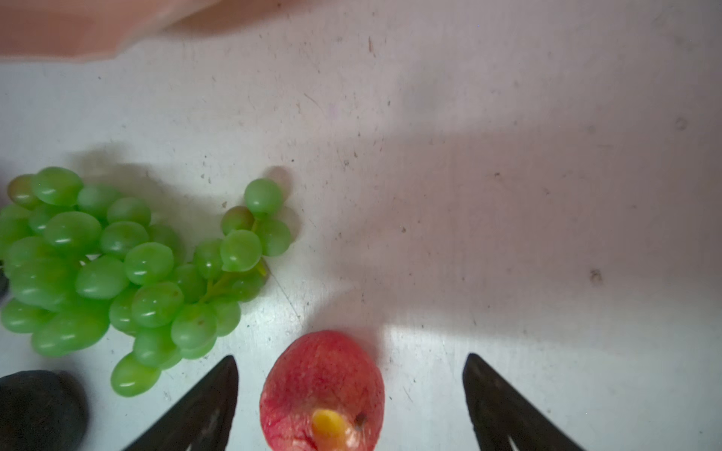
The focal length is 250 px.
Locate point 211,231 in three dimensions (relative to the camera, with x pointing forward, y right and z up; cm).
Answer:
(14.8, -8.0, -0.4)

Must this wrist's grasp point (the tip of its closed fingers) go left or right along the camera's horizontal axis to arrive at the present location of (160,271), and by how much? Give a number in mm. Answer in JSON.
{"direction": "left", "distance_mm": 87}

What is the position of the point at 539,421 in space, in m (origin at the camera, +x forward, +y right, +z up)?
(0.062, 0.048, -0.046)

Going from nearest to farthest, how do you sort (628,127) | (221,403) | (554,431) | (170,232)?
(554,431) → (221,403) → (628,127) → (170,232)

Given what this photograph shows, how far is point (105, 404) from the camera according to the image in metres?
0.177

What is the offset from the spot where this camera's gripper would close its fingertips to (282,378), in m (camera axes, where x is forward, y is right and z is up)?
(0.018, -0.028, -0.014)

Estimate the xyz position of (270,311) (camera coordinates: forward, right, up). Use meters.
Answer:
(0.151, -0.047, -0.049)

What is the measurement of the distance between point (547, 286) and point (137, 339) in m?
0.199

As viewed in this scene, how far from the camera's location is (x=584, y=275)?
12.2cm

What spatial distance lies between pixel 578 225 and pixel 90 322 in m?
0.224

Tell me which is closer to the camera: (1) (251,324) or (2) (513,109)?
(2) (513,109)

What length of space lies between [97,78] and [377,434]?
9.12 inches

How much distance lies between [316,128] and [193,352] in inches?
4.84

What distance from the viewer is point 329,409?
0.102 m

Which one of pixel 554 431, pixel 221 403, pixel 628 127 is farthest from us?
pixel 628 127

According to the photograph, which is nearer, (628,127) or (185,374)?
(628,127)

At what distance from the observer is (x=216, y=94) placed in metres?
0.138

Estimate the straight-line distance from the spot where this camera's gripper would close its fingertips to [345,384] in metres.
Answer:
0.019

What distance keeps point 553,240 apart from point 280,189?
0.141 m

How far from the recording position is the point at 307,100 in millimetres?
133

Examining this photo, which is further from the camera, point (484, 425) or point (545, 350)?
point (545, 350)

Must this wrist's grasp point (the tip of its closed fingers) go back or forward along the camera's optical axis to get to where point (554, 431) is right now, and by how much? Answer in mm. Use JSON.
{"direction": "back", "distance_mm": 35}

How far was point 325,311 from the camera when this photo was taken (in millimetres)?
145

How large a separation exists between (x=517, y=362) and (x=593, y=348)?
3.5cm

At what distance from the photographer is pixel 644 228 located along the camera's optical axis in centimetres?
11.6

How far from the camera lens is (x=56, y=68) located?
151mm

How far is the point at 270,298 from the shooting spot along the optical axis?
5.90 inches
